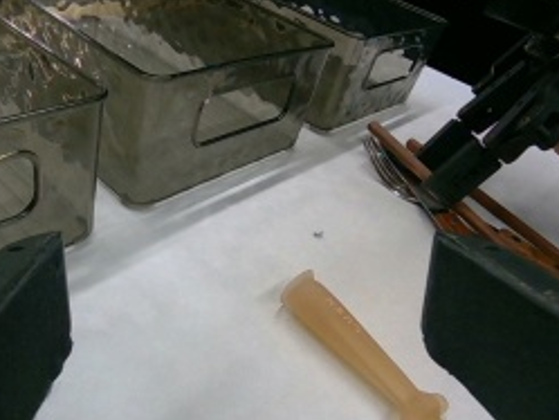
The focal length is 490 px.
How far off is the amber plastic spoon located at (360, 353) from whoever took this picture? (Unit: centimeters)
Depth: 20.9 cm.
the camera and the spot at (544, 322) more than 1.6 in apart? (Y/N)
Y.
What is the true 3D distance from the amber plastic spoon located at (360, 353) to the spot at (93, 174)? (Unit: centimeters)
They're about 13.8 cm apart.
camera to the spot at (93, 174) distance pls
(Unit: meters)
The camera is 0.205 m from the spot at (93, 174).
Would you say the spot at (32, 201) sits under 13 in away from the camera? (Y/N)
Y.
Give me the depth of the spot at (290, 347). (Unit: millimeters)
Roughly 215 mm from the viewpoint.
